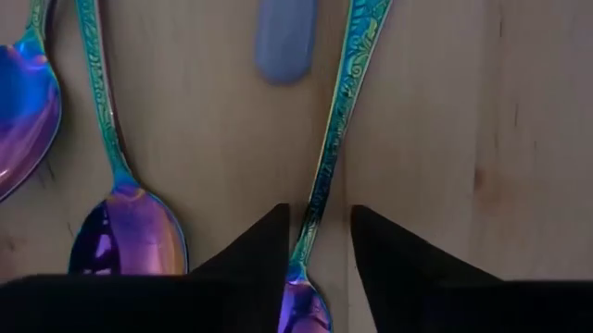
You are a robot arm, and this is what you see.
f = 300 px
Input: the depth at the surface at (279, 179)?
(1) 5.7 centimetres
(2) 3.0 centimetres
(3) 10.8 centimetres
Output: 3
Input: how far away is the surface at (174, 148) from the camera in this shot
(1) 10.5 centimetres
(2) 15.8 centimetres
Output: 1
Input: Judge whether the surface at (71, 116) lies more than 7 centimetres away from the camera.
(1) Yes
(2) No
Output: 1
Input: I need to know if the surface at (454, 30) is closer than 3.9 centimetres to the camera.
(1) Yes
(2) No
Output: 2
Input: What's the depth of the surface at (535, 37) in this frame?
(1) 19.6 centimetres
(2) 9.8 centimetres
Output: 2
